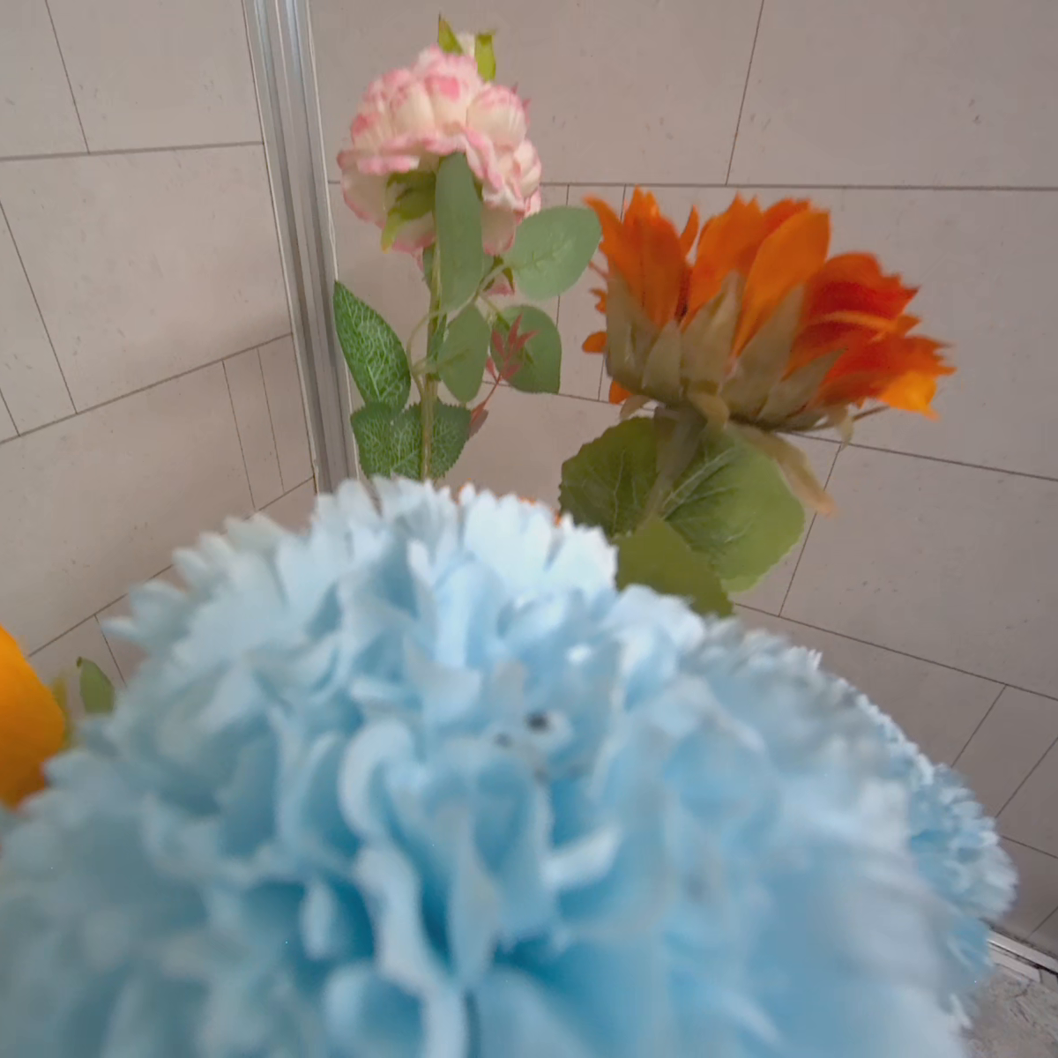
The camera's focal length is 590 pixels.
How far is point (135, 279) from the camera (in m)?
0.392
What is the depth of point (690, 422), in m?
0.162
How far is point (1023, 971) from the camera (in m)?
0.416
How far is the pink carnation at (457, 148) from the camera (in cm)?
21.7
